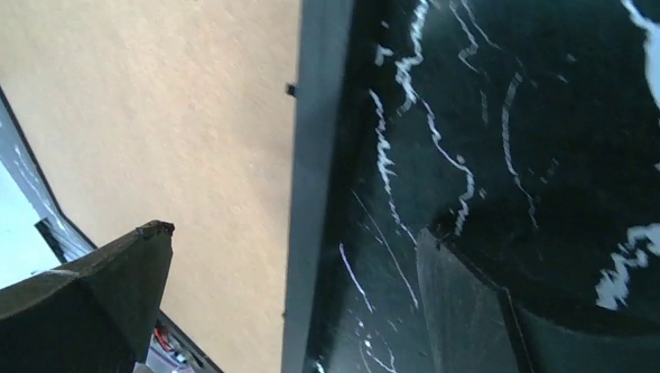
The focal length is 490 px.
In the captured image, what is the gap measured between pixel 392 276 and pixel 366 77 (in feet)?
0.261

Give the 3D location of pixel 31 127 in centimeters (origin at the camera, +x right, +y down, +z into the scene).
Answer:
(-26.5, -5.3, 41.9)

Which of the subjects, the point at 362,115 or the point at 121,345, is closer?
the point at 121,345

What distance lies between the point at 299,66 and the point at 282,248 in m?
0.102

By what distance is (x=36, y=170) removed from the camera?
519mm

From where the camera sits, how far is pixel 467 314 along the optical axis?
103 mm

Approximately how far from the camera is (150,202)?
312mm

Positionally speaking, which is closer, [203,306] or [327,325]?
[327,325]

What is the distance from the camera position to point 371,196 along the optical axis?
0.162m

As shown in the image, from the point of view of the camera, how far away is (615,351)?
54 mm

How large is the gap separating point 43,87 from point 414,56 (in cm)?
30.9

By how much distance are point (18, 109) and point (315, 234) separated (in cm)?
36.5

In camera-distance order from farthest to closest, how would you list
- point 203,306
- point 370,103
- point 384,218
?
point 203,306
point 384,218
point 370,103

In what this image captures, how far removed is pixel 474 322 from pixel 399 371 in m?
0.133

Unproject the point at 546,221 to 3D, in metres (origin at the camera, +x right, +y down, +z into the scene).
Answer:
(0.054, 0.009, 0.122)

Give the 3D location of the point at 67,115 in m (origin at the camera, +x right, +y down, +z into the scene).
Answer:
(-0.183, -0.049, 0.329)

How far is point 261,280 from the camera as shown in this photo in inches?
10.25

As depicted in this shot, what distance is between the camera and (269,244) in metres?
0.228

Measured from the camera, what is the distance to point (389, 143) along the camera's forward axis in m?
0.142

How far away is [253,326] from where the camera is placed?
1.037 feet

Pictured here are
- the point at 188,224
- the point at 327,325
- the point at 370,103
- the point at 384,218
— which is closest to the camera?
the point at 370,103

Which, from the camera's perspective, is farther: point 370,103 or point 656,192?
point 370,103

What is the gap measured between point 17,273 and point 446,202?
78.2 cm
